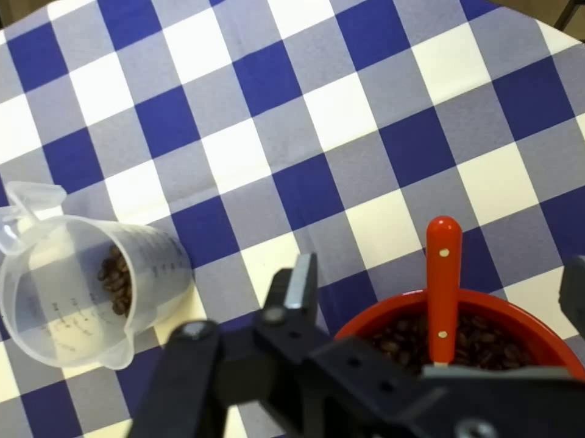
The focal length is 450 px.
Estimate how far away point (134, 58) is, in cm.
33.6
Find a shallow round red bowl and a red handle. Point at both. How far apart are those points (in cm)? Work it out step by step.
Shallow round red bowl: pixel (551, 353), depth ≈ 22.9 cm
Red handle: pixel (443, 230), depth ≈ 22.0 cm
Offset across the image ≈ 8.6 cm
Depth offset = 22.9 − 22.0 = 0.9 cm
Straight-line distance = √(offset across the image² + depth offset²) = √(8.6² + 0.9²) = 8.6 cm
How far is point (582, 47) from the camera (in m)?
0.292
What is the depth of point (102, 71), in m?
0.340
